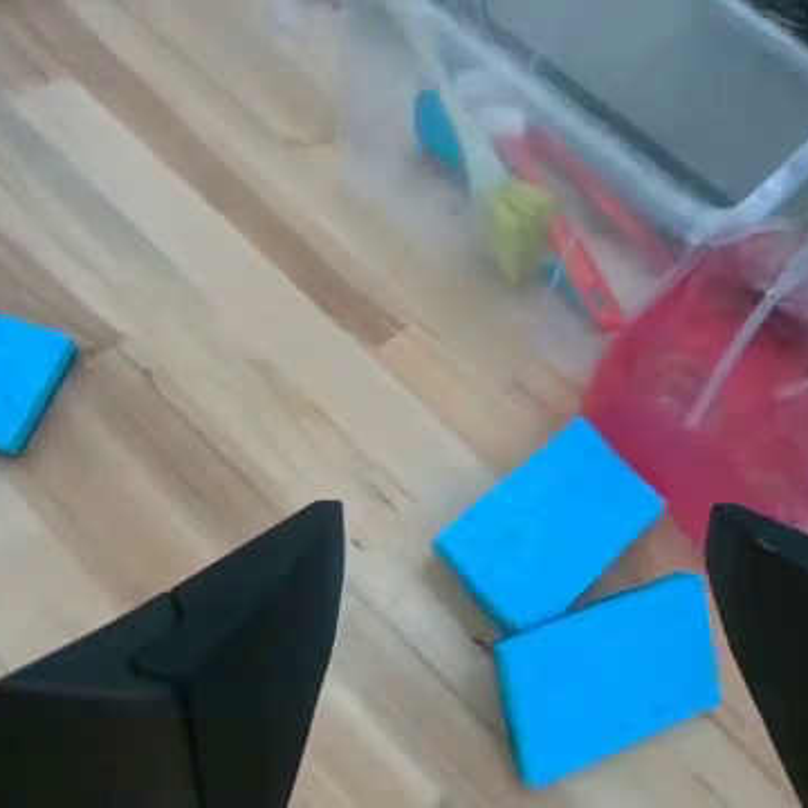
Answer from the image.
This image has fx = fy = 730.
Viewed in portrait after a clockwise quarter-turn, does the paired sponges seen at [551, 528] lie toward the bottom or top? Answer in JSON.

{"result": "bottom"}

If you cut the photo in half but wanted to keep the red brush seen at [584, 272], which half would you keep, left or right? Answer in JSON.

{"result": "right"}

